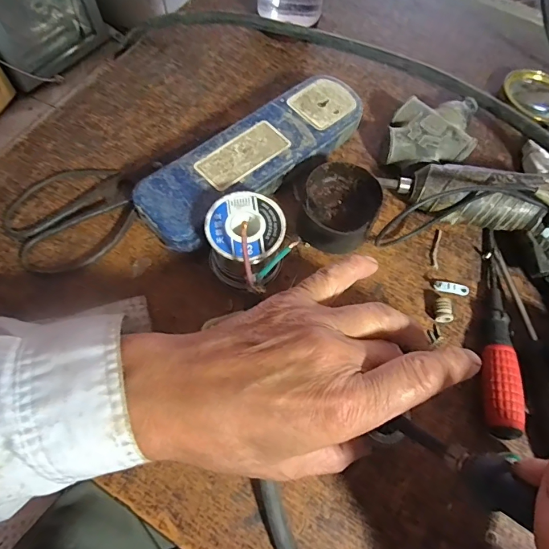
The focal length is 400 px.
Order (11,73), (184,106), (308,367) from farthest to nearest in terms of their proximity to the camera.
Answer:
(11,73) → (184,106) → (308,367)

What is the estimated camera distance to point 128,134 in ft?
1.147

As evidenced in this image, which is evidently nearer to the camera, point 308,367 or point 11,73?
point 308,367

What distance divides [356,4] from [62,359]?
460 mm

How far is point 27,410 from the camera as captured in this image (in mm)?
182

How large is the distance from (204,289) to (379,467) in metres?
0.167

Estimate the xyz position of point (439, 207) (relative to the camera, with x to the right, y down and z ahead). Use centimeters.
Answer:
(12.4, -5.1, 30.3)

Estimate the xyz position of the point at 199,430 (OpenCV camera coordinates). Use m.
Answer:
(-0.034, 0.070, 0.182)

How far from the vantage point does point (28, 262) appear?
0.293 m

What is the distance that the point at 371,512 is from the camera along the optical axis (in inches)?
9.54

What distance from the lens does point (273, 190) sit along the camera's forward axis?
1.038ft

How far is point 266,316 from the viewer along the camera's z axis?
0.688 ft

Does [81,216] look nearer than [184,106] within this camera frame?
Yes

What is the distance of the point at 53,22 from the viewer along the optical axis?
1429 millimetres

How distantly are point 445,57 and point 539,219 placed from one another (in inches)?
8.86

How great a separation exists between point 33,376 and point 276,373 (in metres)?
0.114

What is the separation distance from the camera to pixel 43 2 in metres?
1.375

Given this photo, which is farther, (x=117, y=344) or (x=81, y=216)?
(x=81, y=216)

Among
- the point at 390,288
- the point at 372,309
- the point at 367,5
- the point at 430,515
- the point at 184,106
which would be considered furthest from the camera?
the point at 367,5

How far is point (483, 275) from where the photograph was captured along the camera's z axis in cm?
31.2

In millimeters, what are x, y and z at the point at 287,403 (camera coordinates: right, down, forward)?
(6, 57, 180)

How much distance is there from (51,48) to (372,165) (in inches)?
59.63

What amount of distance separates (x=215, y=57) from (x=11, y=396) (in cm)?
34.7
